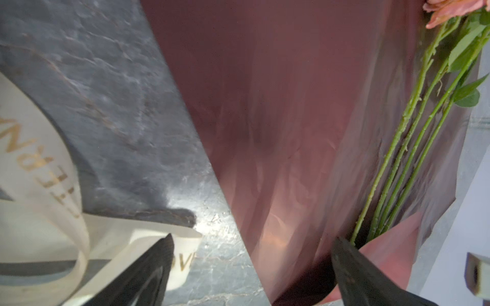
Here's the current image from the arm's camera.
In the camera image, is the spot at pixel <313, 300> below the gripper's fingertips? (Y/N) Y
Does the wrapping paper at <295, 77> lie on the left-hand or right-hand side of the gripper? Right
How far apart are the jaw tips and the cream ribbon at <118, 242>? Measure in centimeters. 7.7 cm
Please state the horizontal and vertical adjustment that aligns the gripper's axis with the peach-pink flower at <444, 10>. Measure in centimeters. Right 21.7 cm; up 13.2 cm
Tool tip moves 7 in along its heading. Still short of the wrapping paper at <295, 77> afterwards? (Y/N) N
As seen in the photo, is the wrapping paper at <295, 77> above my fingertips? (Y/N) Y
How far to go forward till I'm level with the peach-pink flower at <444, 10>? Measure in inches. 6.6 in
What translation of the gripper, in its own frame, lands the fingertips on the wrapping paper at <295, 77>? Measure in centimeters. Right 3.9 cm; up 7.5 cm; forward 8.5 cm
